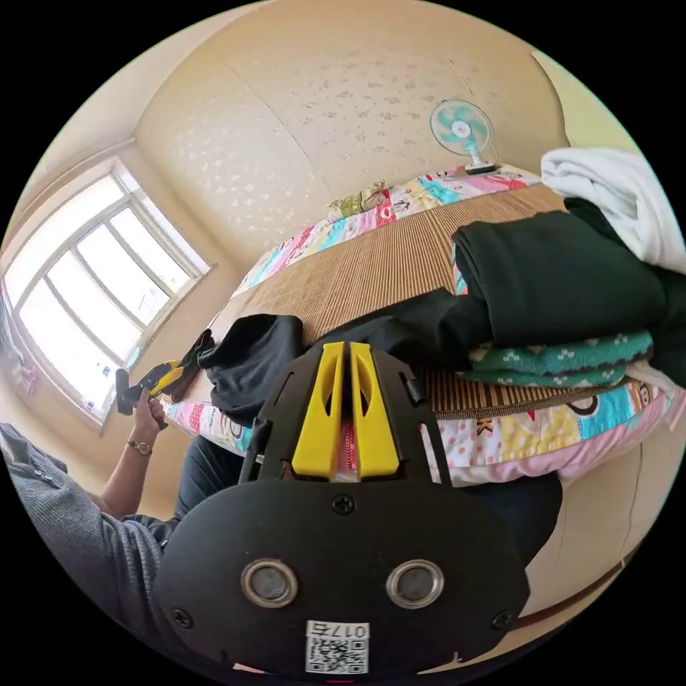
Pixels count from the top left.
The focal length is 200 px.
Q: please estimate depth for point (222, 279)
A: 1.725 m
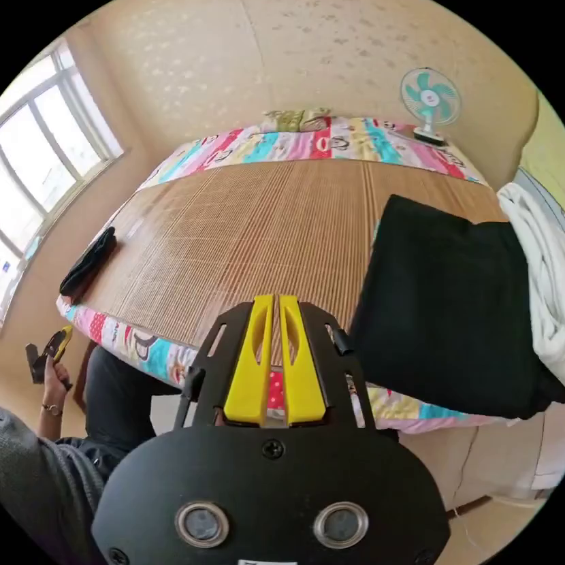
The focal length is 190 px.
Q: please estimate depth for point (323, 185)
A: 0.599 m
